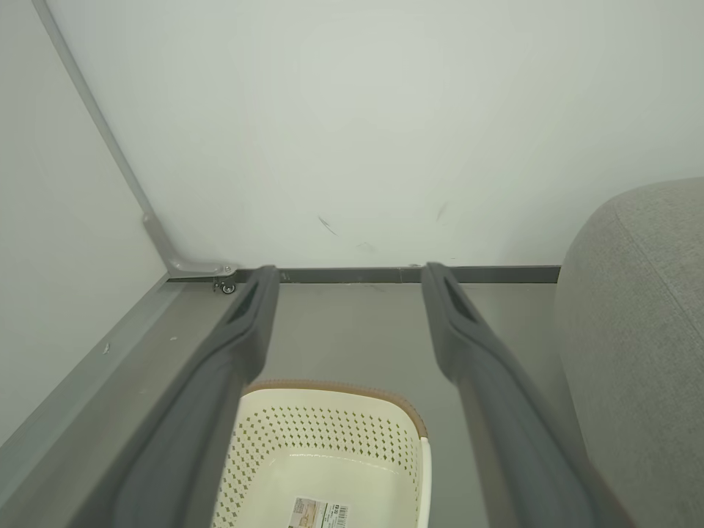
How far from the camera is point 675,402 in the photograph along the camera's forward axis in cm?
28.1

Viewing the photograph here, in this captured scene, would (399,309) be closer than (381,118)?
No

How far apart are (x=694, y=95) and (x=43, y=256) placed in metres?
1.262

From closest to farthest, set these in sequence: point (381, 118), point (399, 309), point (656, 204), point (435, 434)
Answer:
point (656, 204), point (435, 434), point (381, 118), point (399, 309)

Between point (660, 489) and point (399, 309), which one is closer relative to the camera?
point (660, 489)

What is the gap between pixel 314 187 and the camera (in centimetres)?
86.6

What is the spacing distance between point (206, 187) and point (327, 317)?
463 millimetres

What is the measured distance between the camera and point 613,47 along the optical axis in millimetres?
598

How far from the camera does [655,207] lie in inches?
16.44

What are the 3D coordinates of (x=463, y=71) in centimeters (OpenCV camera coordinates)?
(19.3, -33.6, 66.5)

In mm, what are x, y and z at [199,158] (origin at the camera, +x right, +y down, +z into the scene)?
(-377, -262, 887)

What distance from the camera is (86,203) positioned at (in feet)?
2.800

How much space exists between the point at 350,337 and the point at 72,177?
76.3 centimetres

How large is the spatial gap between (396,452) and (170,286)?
2.858ft

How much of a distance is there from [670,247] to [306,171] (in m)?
0.671

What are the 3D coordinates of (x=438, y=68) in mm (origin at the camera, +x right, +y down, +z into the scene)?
(151, -345, 670)

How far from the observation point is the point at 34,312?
71.5 centimetres

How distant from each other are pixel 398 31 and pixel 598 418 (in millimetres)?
651

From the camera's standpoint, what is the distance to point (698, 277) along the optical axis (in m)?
0.321

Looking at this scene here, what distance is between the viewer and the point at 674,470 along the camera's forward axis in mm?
263

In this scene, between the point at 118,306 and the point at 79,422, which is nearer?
the point at 79,422

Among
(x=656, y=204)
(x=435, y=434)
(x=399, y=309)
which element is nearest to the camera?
(x=656, y=204)

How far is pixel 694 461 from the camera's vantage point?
0.818ft
